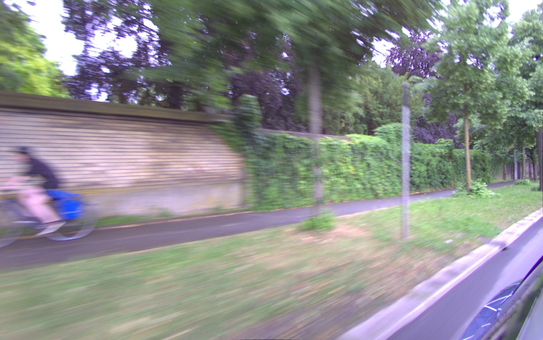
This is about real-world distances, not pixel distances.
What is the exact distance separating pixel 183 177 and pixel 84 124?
2462 millimetres

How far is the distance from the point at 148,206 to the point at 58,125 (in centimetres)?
242

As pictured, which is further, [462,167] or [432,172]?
[462,167]

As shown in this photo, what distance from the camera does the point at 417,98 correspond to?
935 inches

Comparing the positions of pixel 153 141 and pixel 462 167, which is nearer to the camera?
pixel 153 141

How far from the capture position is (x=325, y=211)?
8.63 metres

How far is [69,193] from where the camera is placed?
4.80m

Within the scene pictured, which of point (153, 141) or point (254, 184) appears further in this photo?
point (254, 184)

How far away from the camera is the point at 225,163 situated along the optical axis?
8.17 meters

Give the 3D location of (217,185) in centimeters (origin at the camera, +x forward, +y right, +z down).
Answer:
(796, -141, 51)

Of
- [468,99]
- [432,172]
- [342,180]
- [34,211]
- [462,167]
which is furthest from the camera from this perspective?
[462,167]

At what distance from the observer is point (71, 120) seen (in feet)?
19.0

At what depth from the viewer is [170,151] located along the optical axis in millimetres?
7095

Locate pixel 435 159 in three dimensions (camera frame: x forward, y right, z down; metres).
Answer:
(16.16, 9.64, -0.37)

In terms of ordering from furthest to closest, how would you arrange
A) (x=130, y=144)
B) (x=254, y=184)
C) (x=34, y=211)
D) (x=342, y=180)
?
1. (x=342, y=180)
2. (x=254, y=184)
3. (x=130, y=144)
4. (x=34, y=211)

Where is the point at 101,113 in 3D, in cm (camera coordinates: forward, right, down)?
(609, -362, -111)

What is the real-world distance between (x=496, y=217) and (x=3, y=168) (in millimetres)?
11314

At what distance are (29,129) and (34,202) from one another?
1.58 meters

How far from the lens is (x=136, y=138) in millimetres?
6599

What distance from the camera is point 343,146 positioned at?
11362 mm

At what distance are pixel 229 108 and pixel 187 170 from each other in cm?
265

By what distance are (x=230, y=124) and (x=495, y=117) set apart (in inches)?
478

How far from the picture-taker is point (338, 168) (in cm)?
1119
